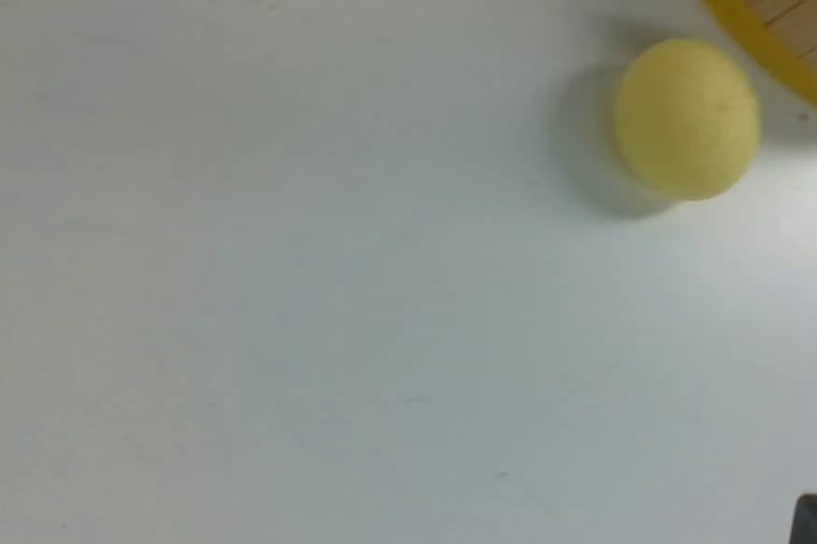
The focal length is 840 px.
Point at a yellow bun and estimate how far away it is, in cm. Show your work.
Location: (687, 108)
Edges: (686, 39), (686, 199)
Size in the image = 199 − 39 = 160 px
Actual size ≈ 5.2 cm
Distance = focal length × actual size / size in the image = 840 × 5.2 / 160 = 27.3 cm
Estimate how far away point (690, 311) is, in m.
0.308
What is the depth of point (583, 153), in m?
0.298
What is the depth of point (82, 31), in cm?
23.8
